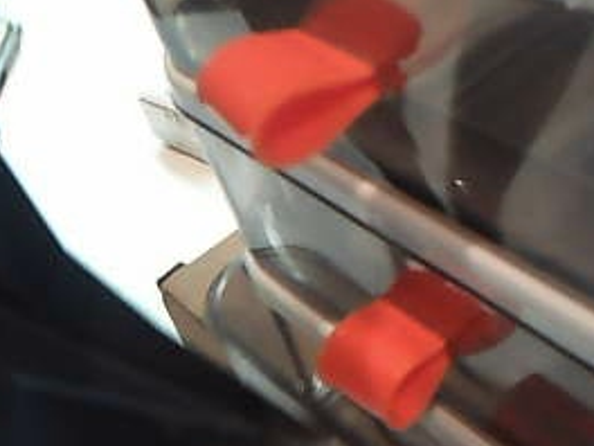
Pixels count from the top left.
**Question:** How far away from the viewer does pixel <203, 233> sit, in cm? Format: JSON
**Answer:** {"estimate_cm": 44.2}

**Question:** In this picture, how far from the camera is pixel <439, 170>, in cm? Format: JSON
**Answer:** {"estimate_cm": 10.8}

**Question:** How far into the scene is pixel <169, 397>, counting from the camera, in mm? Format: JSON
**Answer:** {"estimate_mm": 174}

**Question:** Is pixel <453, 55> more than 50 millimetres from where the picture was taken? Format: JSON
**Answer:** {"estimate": true}

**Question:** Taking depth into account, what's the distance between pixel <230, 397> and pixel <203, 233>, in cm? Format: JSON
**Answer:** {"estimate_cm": 26.5}

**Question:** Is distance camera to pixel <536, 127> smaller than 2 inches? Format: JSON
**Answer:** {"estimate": false}

